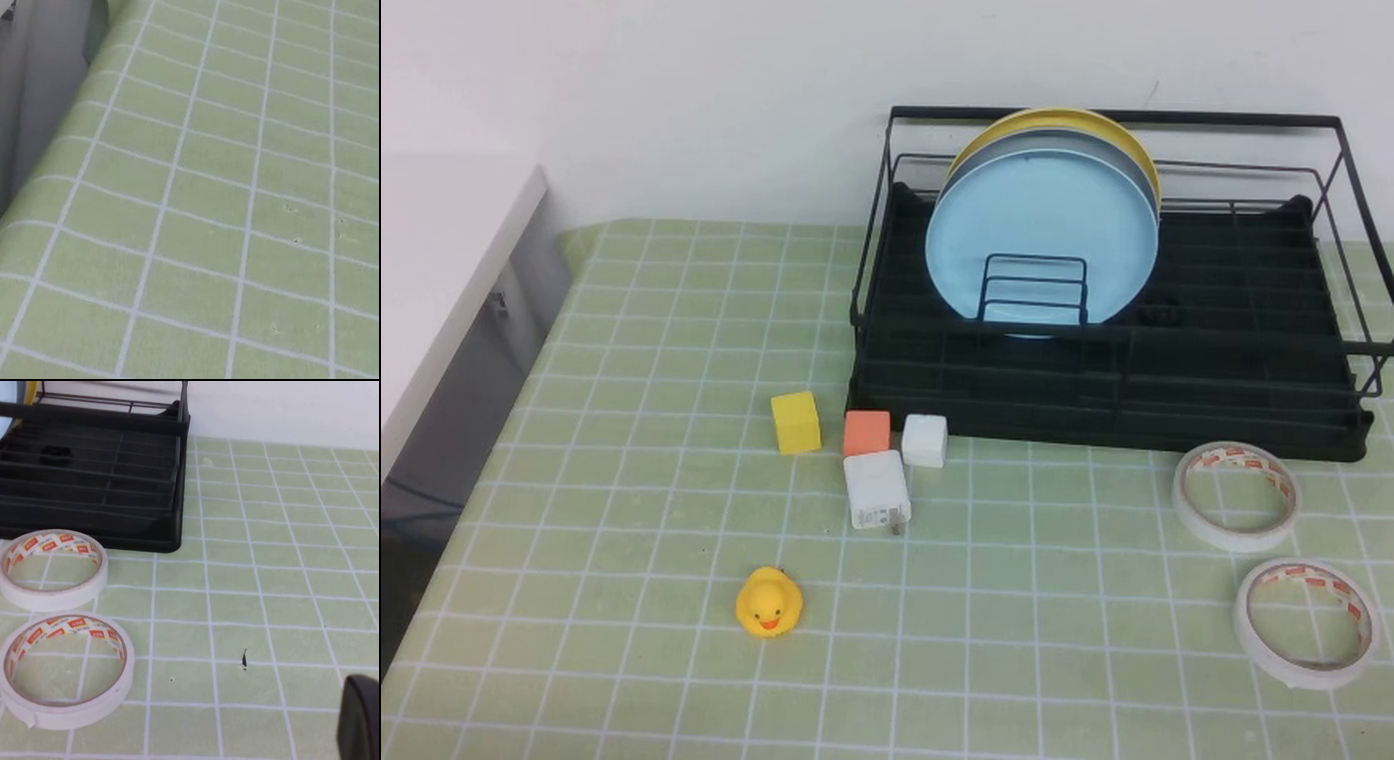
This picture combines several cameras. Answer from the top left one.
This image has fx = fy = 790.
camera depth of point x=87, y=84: 51.7 centimetres
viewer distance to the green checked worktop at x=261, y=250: 42.1 centimetres
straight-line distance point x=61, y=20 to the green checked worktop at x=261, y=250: 48.5 centimetres
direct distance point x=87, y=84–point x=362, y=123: 19.0 centimetres
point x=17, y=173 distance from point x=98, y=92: 44.4 centimetres
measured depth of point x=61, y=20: 82.6 centimetres
